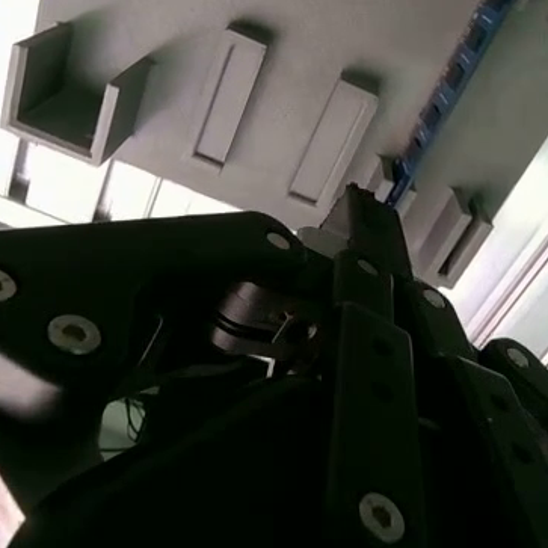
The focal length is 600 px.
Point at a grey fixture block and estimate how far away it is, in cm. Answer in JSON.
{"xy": [55, 113], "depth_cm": 23.2}
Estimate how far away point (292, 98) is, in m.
0.24
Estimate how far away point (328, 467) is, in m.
0.07
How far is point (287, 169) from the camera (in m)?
0.26
